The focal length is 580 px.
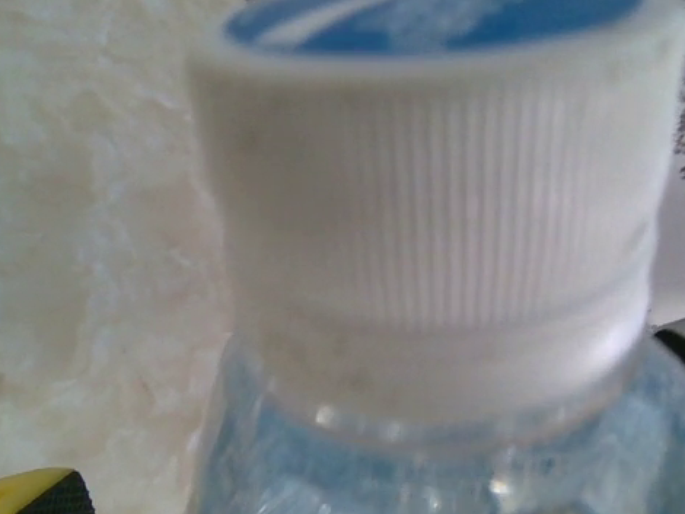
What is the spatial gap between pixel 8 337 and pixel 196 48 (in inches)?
11.62

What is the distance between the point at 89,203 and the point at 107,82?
0.307ft

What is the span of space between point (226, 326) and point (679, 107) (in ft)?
1.448

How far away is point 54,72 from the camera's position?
351 millimetres

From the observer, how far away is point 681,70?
1.654 ft

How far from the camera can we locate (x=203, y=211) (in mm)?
419

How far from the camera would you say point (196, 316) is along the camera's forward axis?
378mm

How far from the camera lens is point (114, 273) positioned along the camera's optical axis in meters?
0.336

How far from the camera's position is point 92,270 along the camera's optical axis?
32.5cm

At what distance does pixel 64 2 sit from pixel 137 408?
0.850 ft

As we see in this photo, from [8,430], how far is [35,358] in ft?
0.119

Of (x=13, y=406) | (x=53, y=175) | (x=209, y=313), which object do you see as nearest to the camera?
(x=13, y=406)

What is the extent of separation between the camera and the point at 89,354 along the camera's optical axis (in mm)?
305

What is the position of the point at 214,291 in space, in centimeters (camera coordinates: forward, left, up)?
(40.1, 8.8, -2.5)

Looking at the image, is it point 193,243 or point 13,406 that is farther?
point 193,243

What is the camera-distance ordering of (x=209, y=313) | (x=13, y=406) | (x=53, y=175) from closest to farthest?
(x=13, y=406) → (x=53, y=175) → (x=209, y=313)

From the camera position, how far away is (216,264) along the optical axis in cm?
41.1

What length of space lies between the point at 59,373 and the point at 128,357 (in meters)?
0.043

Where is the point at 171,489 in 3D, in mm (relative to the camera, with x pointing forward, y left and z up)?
(315, 96, -130)

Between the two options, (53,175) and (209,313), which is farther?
(209,313)

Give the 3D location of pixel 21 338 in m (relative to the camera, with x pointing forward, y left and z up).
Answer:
(0.278, 0.154, -0.039)

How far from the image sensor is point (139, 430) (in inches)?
12.31
